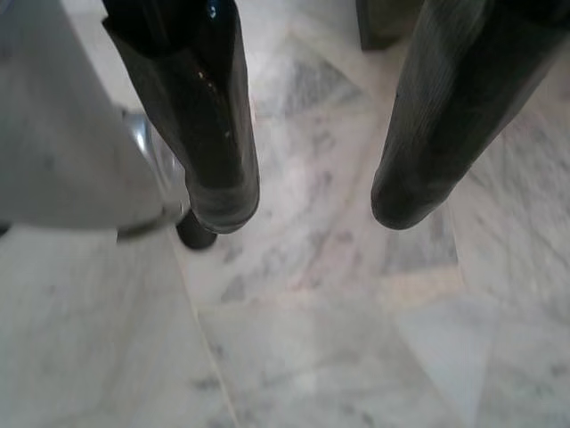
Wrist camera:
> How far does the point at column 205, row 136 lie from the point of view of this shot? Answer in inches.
Maybe 2.4 in.
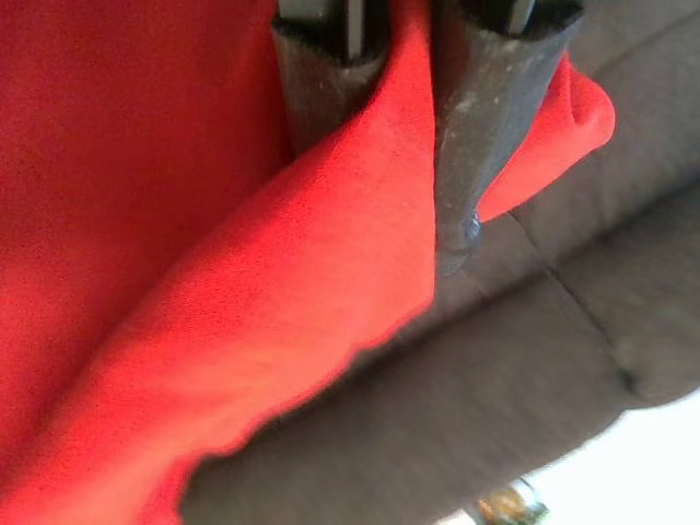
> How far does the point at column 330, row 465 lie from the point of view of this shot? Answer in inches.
Maybe 20.3 in.
